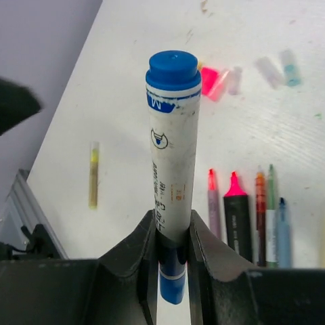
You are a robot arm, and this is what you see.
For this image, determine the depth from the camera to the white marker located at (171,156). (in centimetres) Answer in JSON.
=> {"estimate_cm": 8.3}
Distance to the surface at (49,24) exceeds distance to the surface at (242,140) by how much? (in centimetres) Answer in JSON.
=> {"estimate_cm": 28.1}
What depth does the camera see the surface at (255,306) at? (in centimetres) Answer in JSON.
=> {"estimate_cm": 3.1}
